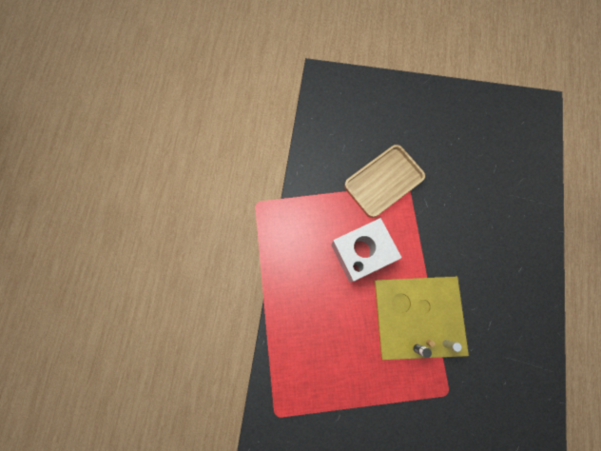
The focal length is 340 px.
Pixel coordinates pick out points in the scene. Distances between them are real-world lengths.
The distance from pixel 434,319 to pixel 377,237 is 20 cm.
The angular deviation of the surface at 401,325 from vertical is 90 degrees.
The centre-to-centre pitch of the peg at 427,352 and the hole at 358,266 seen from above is 19 cm.
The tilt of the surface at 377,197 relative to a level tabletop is 0 degrees.
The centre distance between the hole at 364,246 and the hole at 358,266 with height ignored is 4 cm.
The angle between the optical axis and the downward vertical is 12 degrees.
